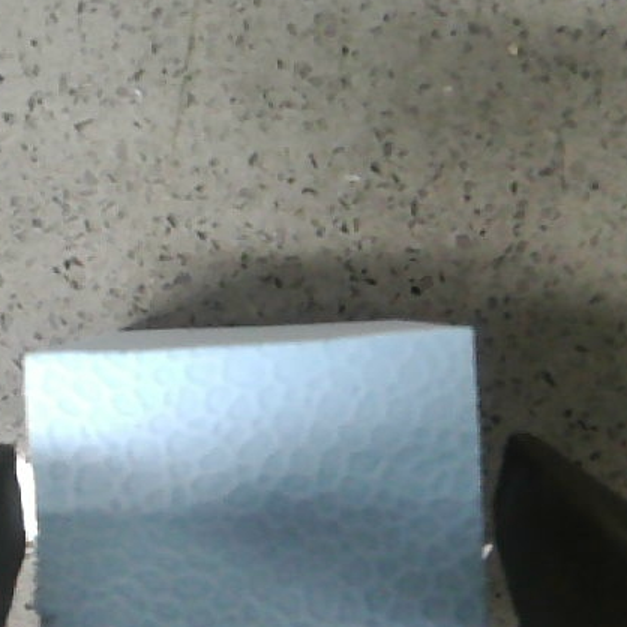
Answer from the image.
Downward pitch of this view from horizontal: 86°
